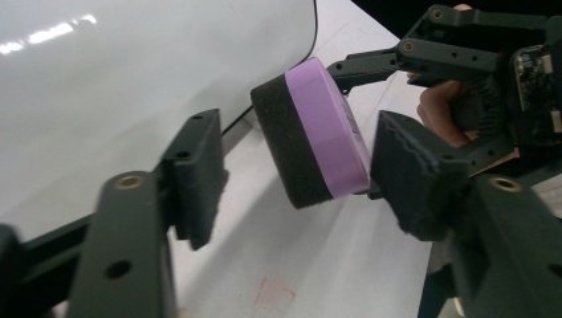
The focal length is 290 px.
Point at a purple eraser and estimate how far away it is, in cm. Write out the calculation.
Pixel: (334, 135)
Endpoints: (305, 62), (356, 191)
Size in pixels = √((356 - 305)² + (191 - 62)²) = 139 px
Physical size ≈ 5.0 cm
Distance = focal length · physical size / size in pixels = 290 · 5.0 / 139 = 10.4 cm
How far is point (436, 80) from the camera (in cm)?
19.3
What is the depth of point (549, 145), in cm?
13.8
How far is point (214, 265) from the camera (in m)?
0.178
